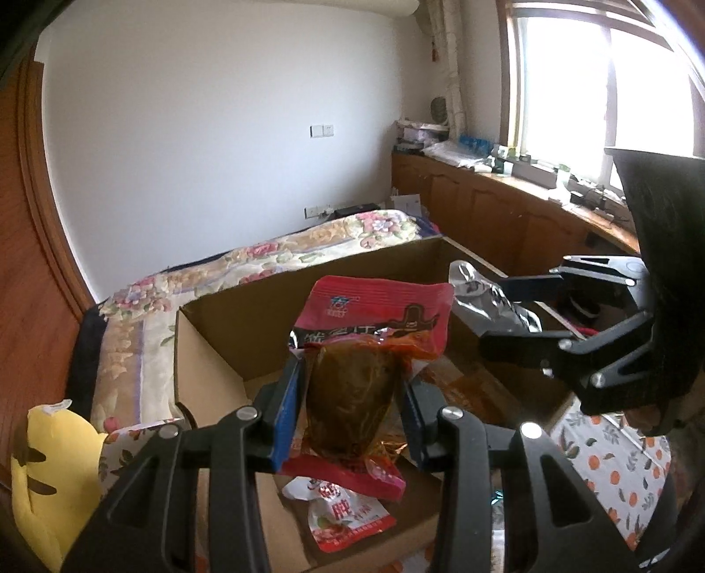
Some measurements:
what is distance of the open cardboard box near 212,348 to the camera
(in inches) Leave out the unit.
9.6

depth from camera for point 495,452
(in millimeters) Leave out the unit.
61

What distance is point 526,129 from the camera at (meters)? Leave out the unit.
1.322

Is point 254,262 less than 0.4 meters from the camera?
nope

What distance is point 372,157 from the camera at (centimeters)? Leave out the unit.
190.4

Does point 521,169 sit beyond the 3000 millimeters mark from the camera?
nope

